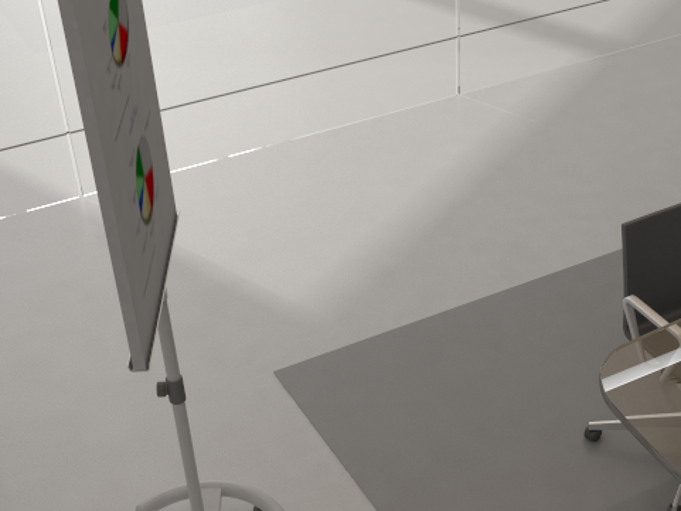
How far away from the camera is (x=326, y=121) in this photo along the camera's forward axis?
593 cm

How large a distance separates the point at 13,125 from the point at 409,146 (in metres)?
1.71

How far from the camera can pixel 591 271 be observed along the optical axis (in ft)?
16.1

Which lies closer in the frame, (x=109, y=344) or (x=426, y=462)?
(x=426, y=462)

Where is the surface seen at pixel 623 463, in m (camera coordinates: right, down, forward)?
(0.92, 0.68, 3.99)

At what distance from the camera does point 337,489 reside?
3.99 metres

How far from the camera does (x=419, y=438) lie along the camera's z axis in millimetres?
4155

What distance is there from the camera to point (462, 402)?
4.29 meters

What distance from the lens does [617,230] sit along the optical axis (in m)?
5.13

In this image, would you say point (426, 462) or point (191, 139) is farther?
point (191, 139)

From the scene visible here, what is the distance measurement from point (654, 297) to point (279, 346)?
4.71ft

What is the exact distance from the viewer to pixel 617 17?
6418 mm

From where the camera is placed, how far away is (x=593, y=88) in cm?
620

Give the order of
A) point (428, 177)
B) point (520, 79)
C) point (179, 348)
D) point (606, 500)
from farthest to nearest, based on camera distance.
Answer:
1. point (520, 79)
2. point (428, 177)
3. point (179, 348)
4. point (606, 500)

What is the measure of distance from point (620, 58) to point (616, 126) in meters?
0.74

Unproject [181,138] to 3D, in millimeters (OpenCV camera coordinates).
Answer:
(-685, -510, 5643)

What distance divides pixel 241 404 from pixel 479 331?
92cm

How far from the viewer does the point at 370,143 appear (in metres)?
5.84

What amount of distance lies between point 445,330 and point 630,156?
1545 millimetres

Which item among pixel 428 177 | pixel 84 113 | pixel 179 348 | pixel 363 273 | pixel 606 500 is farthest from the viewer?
pixel 428 177

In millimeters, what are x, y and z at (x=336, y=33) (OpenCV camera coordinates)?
(-13, -993, 5727)

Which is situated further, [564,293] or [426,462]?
[564,293]

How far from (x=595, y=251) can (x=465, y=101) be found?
1.41m
